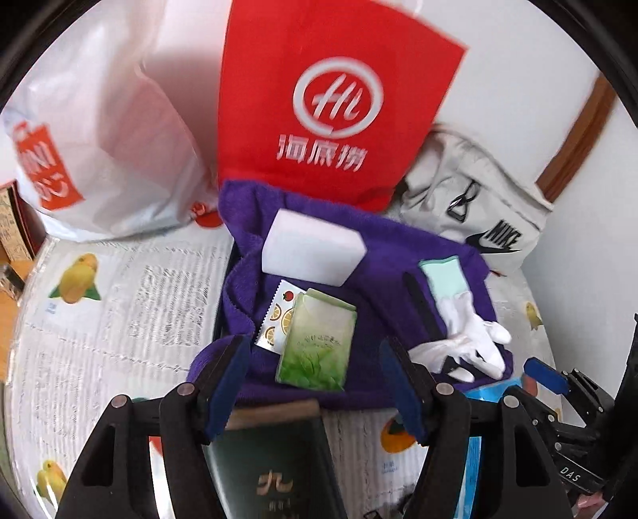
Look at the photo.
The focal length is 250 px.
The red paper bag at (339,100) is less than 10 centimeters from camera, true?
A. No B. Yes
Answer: A.
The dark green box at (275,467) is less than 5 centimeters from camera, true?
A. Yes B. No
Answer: B.
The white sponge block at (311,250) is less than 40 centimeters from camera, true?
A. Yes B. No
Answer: A.
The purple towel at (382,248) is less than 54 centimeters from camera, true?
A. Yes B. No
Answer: A.
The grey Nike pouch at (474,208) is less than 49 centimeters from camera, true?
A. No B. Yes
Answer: B.
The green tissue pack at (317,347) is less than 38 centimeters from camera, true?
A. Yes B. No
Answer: A.
